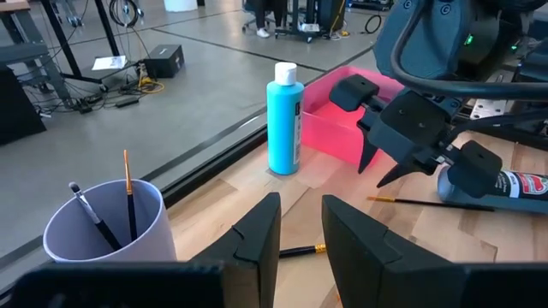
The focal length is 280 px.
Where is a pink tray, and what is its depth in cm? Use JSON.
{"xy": [331, 133], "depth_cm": 43.9}
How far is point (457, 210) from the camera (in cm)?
36.9
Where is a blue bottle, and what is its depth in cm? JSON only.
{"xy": [284, 89], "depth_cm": 35.3}
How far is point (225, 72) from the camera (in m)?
3.050
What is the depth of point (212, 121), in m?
2.225
